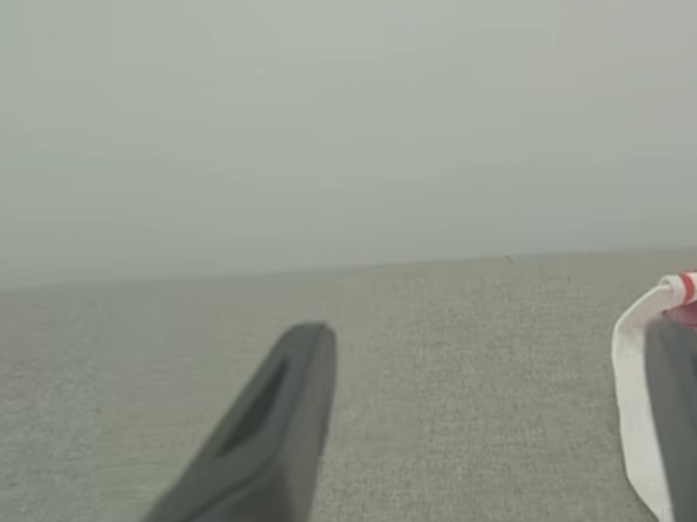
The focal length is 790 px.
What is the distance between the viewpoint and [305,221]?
625 millimetres

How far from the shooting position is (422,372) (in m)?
0.341

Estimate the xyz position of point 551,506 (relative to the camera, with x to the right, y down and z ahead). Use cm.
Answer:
(6.8, 8.4, 25.7)

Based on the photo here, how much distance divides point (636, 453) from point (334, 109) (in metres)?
0.389

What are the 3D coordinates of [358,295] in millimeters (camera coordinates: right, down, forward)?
(6, 18, 427)

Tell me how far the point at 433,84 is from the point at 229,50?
142 mm

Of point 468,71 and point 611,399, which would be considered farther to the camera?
point 468,71

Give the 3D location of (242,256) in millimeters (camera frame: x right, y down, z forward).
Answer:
(-79, -3, 641)

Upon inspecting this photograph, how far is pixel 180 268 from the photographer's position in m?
0.648

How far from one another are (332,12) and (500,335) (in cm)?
29.6

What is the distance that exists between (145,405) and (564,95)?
376 mm

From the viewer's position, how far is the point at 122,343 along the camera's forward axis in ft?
1.331

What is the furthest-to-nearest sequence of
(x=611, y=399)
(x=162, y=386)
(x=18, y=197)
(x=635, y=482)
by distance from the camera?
1. (x=18, y=197)
2. (x=162, y=386)
3. (x=611, y=399)
4. (x=635, y=482)

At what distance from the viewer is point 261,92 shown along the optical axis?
586 mm

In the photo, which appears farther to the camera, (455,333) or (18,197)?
(18,197)

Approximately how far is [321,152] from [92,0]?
17.8 cm

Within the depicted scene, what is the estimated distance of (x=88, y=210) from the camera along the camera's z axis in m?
0.635

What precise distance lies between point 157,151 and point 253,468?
0.549m

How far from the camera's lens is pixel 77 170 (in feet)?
2.042

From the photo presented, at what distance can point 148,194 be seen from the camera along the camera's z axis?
62.6 centimetres

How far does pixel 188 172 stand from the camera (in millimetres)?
616

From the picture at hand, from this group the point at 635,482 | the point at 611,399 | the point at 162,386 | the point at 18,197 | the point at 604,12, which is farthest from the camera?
the point at 18,197
